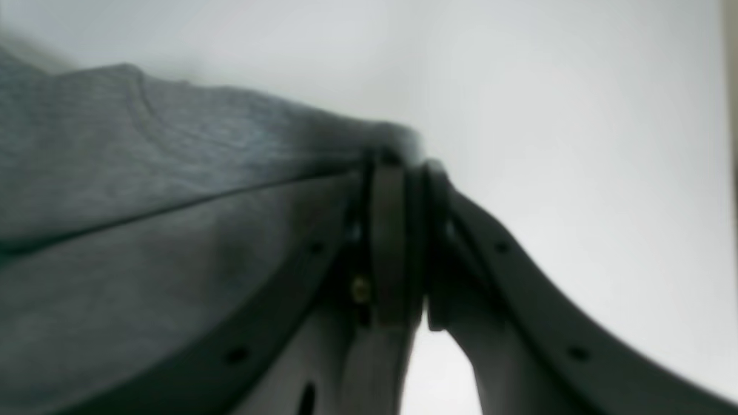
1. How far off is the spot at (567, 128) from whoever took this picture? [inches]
14.1 inches.
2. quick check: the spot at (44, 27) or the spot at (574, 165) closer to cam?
The spot at (44, 27).
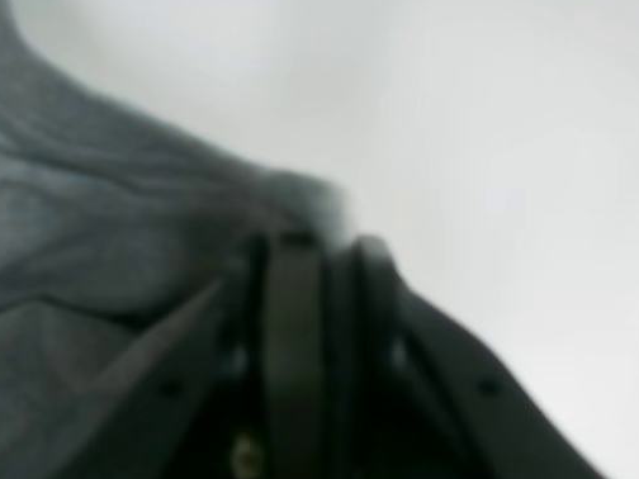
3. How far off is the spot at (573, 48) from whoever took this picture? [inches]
11.4 inches.
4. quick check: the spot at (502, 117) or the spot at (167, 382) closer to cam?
The spot at (167, 382).
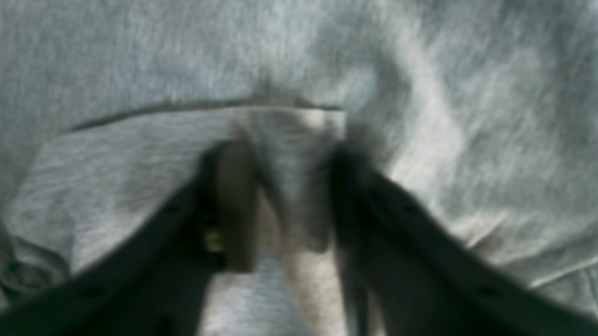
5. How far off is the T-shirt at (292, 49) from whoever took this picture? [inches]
4.7 inches.
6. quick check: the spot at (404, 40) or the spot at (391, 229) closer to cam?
The spot at (391, 229).
